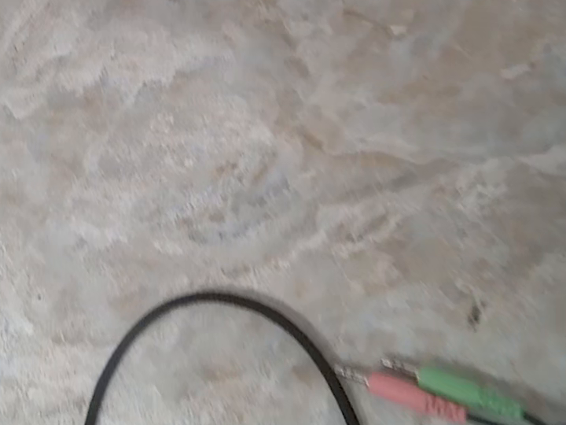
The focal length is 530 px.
**Question:** Judge whether point (81, 230) lies more than 600 mm away from the camera.
**Answer:** No.

**Question:** How far off is point (62, 174) from whoever took this picture (mm)?
**Answer:** 306 mm.

**Question:** What's the depth of point (97, 178) in this frame (mm)?
**Answer:** 298 mm.

**Question:** Compute the depth of point (10, 364) in camera coordinates. [mm]
**Answer:** 280 mm.

**Question:** how far between point (145, 91) and point (62, 174)
[mm]
**Answer:** 70 mm.

